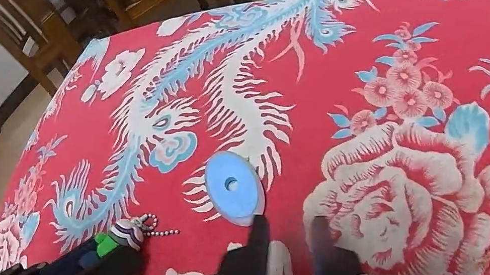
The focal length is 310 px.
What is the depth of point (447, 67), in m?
0.185
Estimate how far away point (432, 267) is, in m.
0.123
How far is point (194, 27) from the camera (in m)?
0.291
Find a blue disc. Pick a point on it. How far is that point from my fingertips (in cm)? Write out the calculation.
Where the fingertips would meet: pixel (292, 231), depth ≈ 12.9 cm
Blue disc: pixel (235, 192), depth ≈ 17.1 cm
Ahead = object depth - fingertip depth = 17.1 - 12.9 = 4.2 cm
Right of the fingertips ≈ -3.2 cm
Down from the fingertips ≈ -1.0 cm
Distance = √(ahead² + right² + down²) = √(4.2² + (-3.2)² + (-1.0)²) = 5.4 cm
